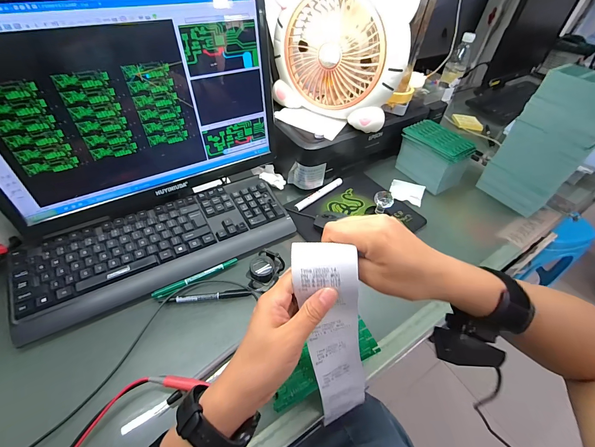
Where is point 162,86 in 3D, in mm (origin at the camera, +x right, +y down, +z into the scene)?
(-203, -206, 431)

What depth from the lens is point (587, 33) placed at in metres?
1.385

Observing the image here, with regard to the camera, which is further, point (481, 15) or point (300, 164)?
point (481, 15)

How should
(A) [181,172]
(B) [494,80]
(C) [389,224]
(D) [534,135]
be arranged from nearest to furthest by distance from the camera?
1. (C) [389,224]
2. (A) [181,172]
3. (D) [534,135]
4. (B) [494,80]

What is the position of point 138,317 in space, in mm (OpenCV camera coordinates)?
(-237, 140, 427)

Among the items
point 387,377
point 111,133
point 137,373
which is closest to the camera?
point 137,373

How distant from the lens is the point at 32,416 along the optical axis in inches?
14.21

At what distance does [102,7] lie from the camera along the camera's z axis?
35.2cm

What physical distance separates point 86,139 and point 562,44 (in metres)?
1.763

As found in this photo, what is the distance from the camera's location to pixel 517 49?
96.5cm

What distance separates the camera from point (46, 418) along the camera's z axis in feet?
1.183

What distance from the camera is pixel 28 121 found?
0.370 metres

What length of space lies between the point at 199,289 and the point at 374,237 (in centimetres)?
32.5

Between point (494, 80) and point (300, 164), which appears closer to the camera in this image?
point (300, 164)

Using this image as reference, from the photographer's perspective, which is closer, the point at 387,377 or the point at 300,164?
the point at 300,164

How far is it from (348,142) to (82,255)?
624 mm

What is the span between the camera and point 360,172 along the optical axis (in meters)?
0.696

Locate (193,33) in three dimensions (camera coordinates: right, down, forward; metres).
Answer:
(-0.151, -0.276, 0.416)

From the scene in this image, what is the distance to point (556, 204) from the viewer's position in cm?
66.6

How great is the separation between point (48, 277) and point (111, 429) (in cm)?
24.3

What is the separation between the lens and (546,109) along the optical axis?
1.776ft

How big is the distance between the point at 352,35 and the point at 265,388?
2.127 feet

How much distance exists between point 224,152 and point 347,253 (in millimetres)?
380
